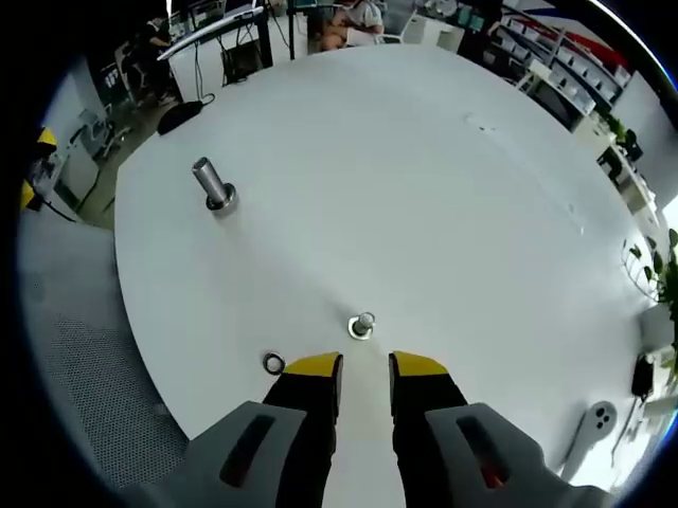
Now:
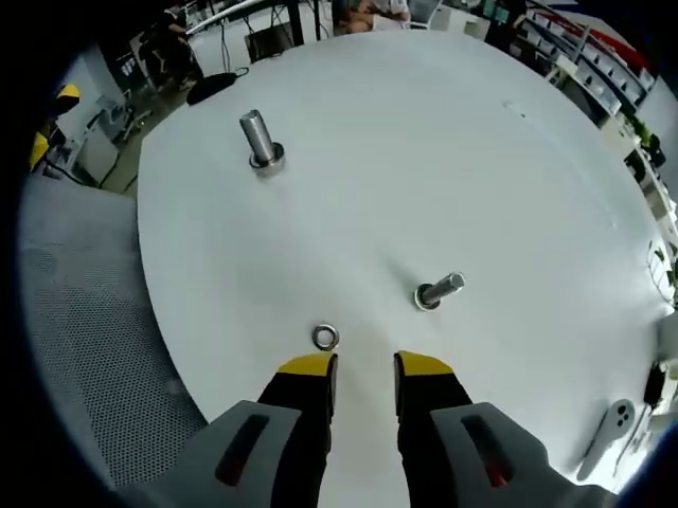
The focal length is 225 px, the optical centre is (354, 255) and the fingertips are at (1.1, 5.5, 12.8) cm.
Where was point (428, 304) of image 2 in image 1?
[361, 334]
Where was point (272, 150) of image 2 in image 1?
[225, 192]
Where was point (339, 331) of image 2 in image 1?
[285, 359]
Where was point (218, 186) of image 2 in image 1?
[181, 225]
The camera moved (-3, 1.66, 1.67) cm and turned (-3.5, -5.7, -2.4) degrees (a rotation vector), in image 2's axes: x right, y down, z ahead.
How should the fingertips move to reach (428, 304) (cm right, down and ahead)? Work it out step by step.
In image 1: (361, 334)
Lens distortion: too large to triangulate
Estimated depth ≈ 14.4 cm
Right of the camera ≈ 5.0 cm
Down from the camera ≈ 3.3 cm
From the fingertips = (right, down, depth) - fingertips = (5.0, 3.3, 14.4) - (1.1, 5.5, 12.8) = (3.9, -2.2, 1.6) cm
Between the fingers? no
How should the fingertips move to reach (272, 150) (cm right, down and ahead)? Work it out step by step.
In image 1: (225, 192)
Lens distortion: too large to triangulate
Estimated depth ≈ 17.5 cm
Right of the camera ≈ -7.3 cm
Down from the camera ≈ -9.3 cm
From the fingertips = (right, down, depth) - fingertips = (-7.3, -9.3, 17.5) - (1.1, 5.5, 12.8) = (-8.4, -14.8, 4.7) cm
Between the fingers? no
